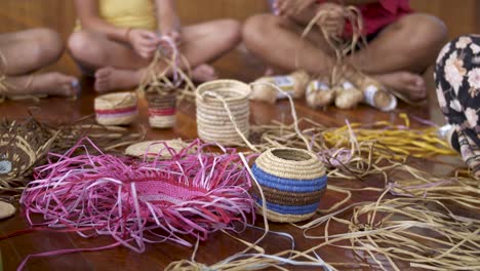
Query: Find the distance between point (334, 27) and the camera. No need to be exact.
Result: 209 cm.
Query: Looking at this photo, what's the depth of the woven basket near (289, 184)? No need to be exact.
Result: 150 cm.
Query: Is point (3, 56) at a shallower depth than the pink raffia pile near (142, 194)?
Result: No.
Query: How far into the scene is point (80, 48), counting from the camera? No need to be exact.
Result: 221 cm.
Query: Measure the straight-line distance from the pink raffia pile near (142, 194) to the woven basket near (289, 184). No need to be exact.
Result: 24 cm.
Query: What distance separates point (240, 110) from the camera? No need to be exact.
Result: 180 cm.
